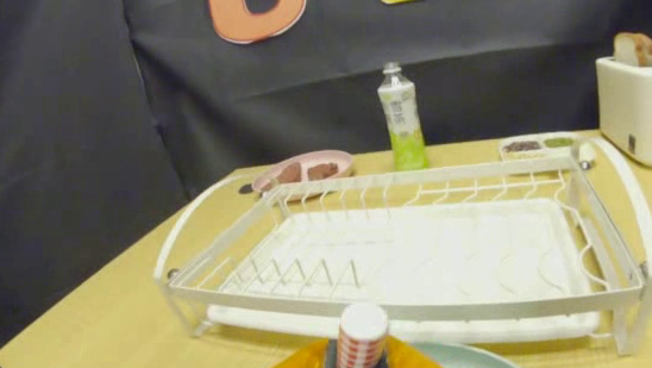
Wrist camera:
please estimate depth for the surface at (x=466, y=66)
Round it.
76 centimeters

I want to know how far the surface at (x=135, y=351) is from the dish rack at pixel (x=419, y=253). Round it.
33 centimeters

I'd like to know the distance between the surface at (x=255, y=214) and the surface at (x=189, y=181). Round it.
69 centimeters

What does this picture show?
A white dish rack stands on a yellowish tabletop with a bottle, a pink plate, a small divided dish and a toaster behind it, seen from just above a gripper.

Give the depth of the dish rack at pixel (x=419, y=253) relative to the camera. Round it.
40 centimeters

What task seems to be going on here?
A gripper seems to be working at a dish rack, perhaps to place or pick up dishes.

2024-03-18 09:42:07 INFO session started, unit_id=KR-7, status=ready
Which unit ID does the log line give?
KR-7

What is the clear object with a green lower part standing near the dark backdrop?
A plastic bottle

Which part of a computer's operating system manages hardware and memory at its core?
The kernel

